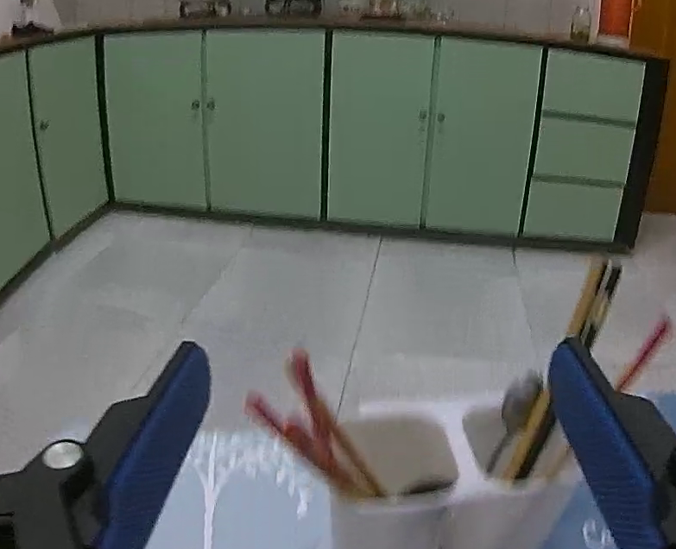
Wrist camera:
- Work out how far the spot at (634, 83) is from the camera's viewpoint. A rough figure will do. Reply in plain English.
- 1.5 m or so.
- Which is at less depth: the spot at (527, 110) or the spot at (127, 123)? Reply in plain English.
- It looks like the spot at (527, 110) is nearer.
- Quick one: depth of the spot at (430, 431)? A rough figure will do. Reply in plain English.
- It's 0.3 m away.
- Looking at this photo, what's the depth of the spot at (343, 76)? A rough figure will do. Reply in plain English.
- 1.7 m from the camera.
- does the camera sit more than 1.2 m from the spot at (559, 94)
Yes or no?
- Yes.
